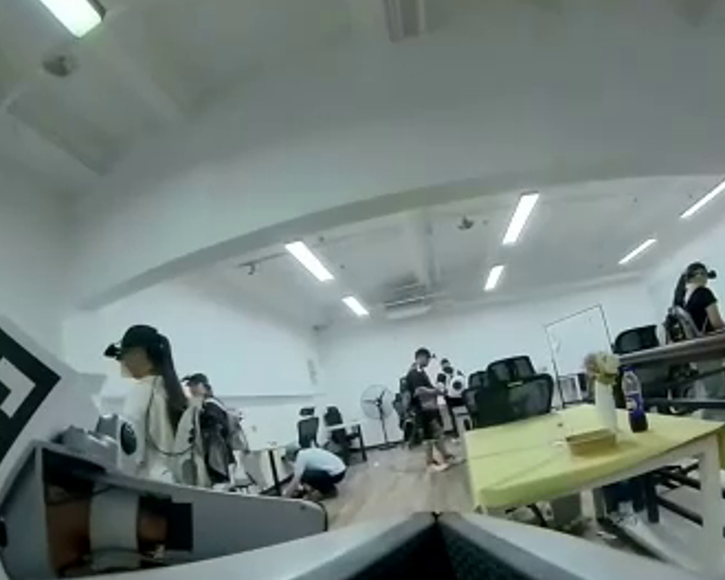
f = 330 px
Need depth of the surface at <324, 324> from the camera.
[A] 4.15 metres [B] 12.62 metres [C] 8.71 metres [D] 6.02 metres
[D] 6.02 metres

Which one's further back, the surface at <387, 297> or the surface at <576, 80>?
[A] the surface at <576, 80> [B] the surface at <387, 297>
[B] the surface at <387, 297>

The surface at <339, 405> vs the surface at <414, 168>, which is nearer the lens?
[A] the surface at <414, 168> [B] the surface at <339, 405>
[A] the surface at <414, 168>

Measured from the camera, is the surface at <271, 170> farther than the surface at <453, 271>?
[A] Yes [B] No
[B] No

